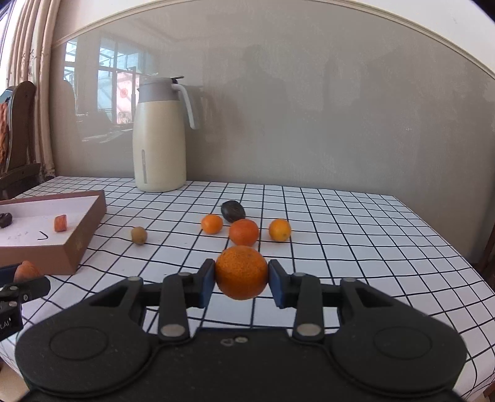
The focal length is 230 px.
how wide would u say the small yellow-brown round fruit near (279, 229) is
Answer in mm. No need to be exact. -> 33 millimeters
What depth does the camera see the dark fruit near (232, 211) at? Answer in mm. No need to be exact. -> 385 millimeters
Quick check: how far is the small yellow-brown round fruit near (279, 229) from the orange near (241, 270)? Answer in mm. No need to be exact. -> 208 millimeters
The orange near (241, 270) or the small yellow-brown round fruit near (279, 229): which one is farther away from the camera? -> the small yellow-brown round fruit
